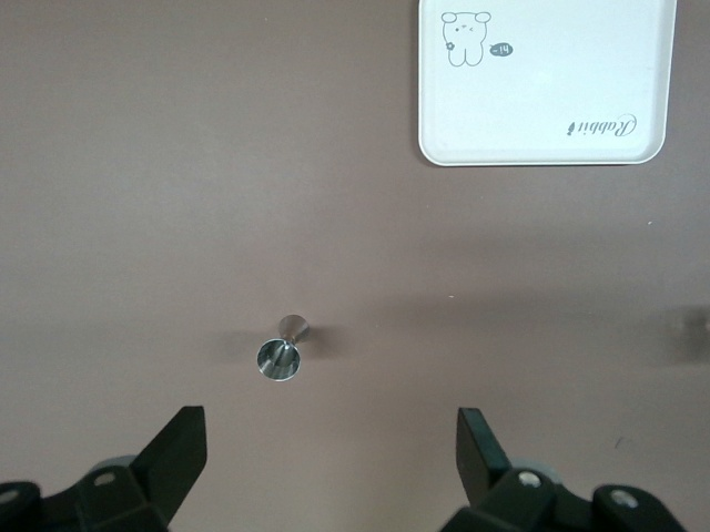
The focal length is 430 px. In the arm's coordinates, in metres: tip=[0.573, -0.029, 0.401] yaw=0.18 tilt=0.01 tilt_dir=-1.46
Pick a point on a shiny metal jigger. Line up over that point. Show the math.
Shiny metal jigger: at (277, 359)
Spot straight below the gripper: (351, 286)
Offset right in the image ≈ -0.081 m
Offset up in the image ≈ -0.066 m
Image right, in the arm's axes = (cos(yaw), sin(yaw)) = (cos(0.18), sin(0.18)) = (0.984, 0.179)
Image up, in the arm's axes = (-sin(yaw), cos(yaw)) = (-0.179, 0.984)
Move = offset right × image right + offset up × image up = -0.081 × (0.984, 0.179) + (-0.066) × (-0.179, 0.984) = (-0.068, -0.079) m
Goal = tip + move = (0.573, -0.029) + (-0.068, -0.079) = (0.505, -0.108) m
Length of the move = √((-0.068)² + (-0.079)²) = 0.104 m
Lined up before moving (within 0.02 m)? 0.104 ≥ 0.02, so no
